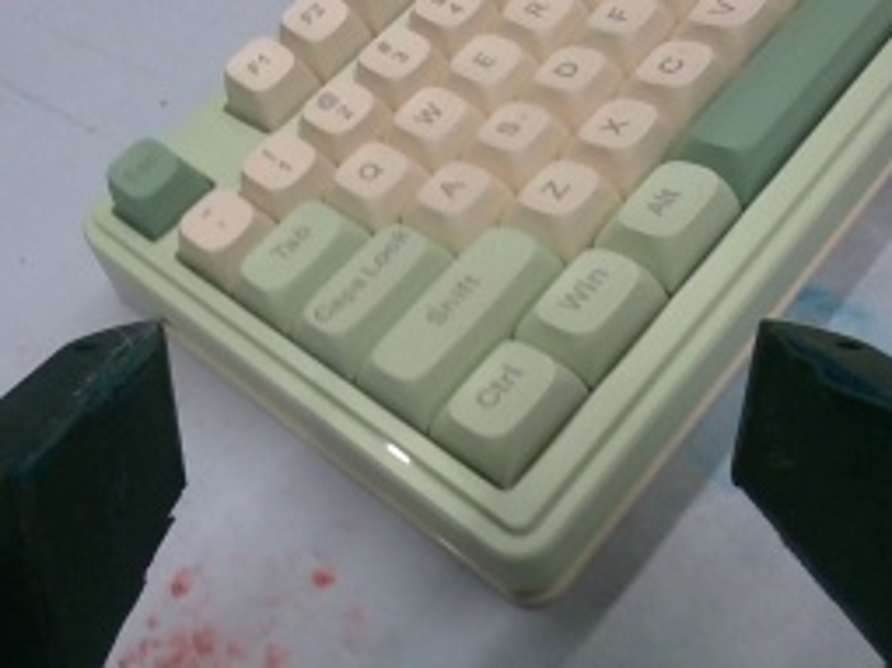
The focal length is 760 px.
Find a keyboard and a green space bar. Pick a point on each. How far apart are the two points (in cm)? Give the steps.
Keyboard: pixel (487, 204), depth: about 14.9 cm
Green space bar: pixel (823, 43), depth: about 14.6 cm
Offset across the image: about 7.2 cm
Depth offset = 14.9 - 14.6 = 0.3 cm
Straight-line distance = sqrt(offset across the image^2 + depth offset^2) = sqrt(7.2^2 + 0.3^2) = 7.2 cm
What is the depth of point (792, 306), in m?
0.151
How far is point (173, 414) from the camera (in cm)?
10.0
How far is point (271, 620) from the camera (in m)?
0.149
